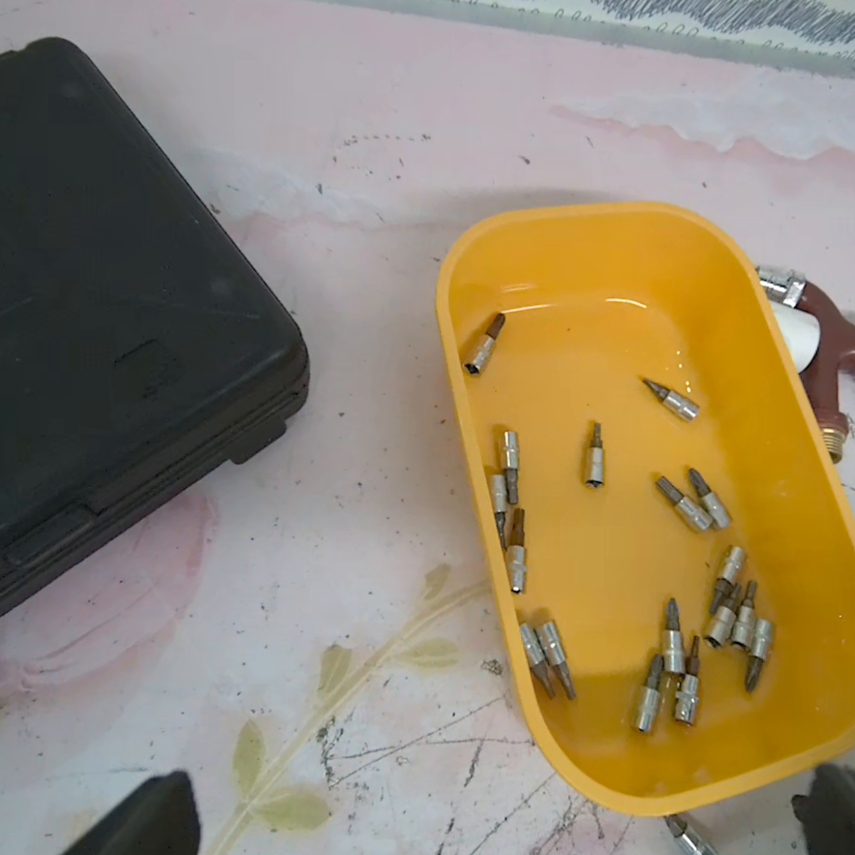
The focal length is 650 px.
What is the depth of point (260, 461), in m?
0.31
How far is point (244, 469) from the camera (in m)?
0.31
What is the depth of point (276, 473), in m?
0.31
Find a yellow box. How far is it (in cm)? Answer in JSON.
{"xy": [625, 293], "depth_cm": 37.0}
